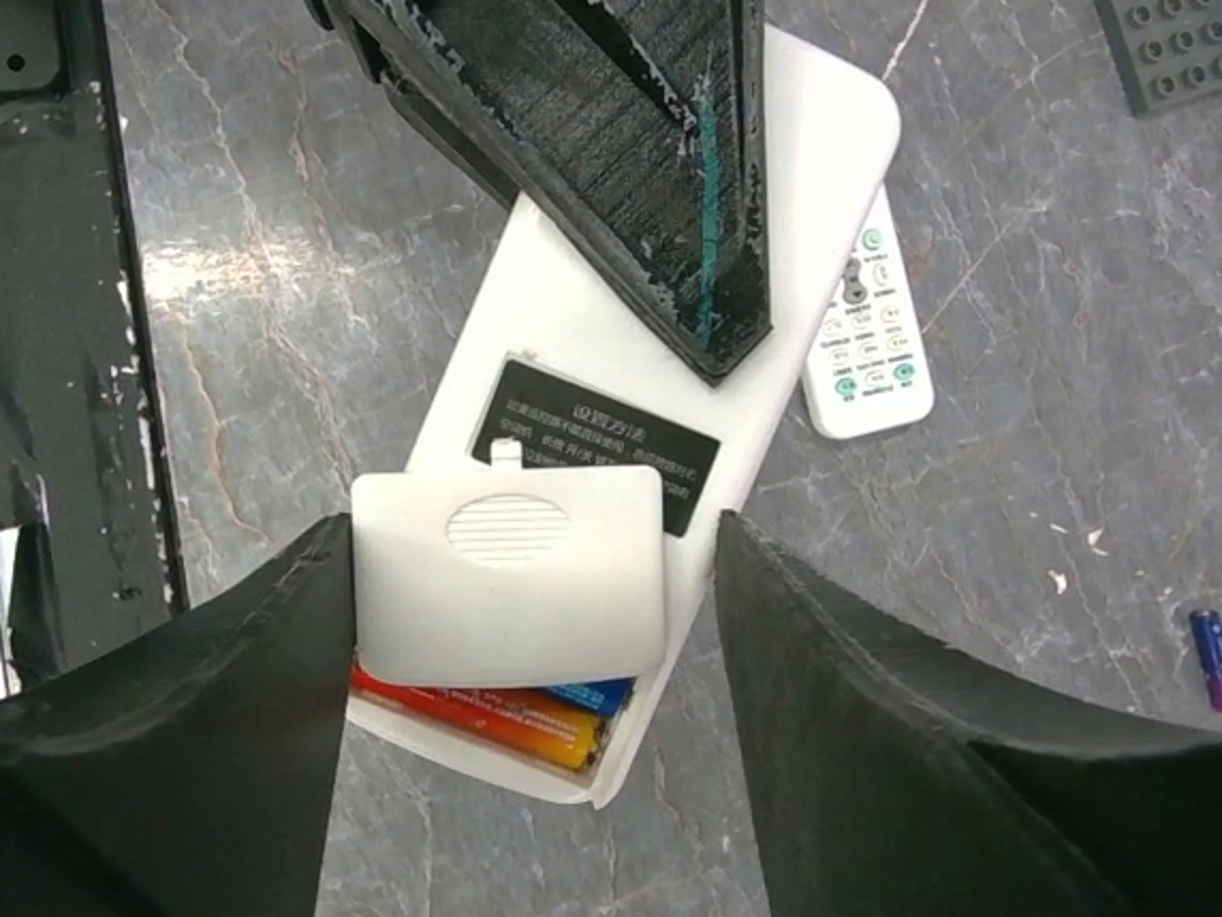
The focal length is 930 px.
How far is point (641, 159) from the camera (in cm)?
13.8
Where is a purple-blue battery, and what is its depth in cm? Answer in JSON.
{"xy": [1208, 625], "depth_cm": 39.4}
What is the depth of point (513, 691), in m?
0.15
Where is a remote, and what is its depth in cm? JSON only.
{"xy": [868, 390], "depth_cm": 35.8}
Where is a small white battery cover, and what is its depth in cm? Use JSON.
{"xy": [509, 556], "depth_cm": 14.3}
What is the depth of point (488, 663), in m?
0.14
